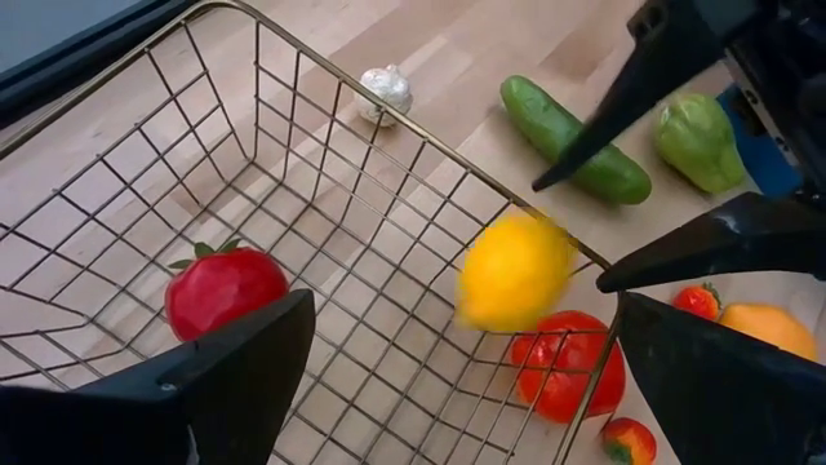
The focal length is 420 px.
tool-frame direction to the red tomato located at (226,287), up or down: down
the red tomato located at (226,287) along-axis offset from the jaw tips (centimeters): 11.8
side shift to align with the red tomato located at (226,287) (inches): left by 4.7
